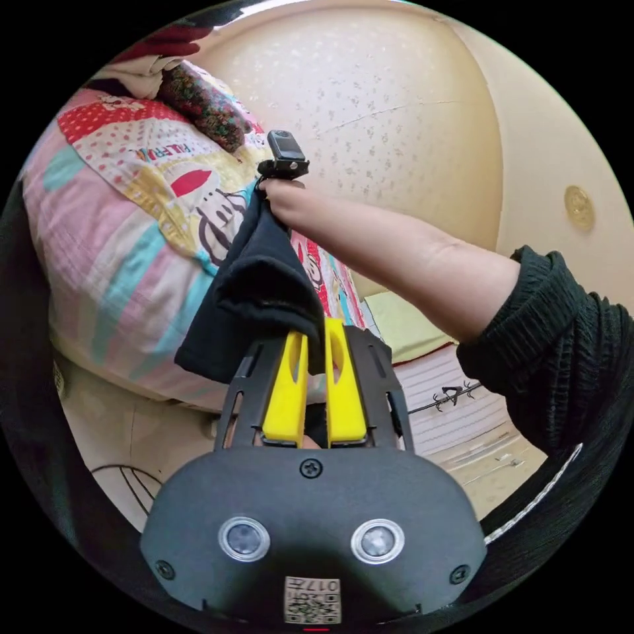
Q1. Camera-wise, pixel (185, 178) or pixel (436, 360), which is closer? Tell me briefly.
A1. Pixel (185, 178), it seems.

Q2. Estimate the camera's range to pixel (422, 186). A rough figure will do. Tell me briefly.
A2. 5 ft from the camera.

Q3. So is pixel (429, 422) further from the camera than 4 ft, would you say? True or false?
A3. True.

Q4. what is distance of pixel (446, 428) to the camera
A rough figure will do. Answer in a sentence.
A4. I'd say 6 ft.

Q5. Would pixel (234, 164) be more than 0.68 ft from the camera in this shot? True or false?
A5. True.

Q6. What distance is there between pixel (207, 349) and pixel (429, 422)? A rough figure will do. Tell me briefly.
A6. 9 ft or so.

